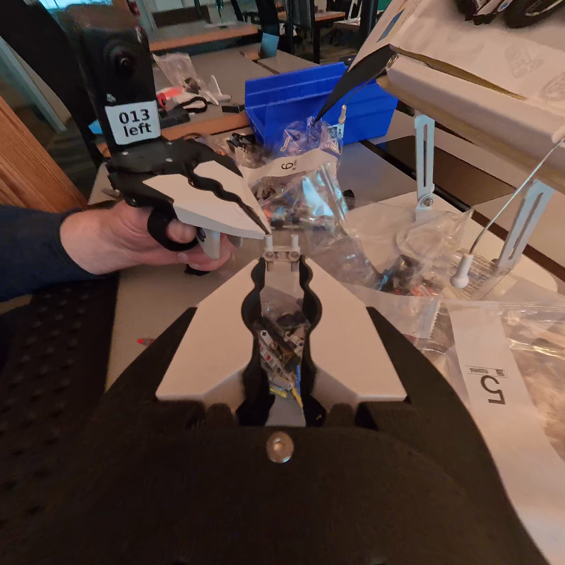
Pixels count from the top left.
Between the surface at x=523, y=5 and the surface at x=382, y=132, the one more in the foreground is the surface at x=523, y=5.
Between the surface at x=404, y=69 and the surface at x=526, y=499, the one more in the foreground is the surface at x=526, y=499.
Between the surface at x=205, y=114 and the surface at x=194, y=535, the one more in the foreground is the surface at x=194, y=535.
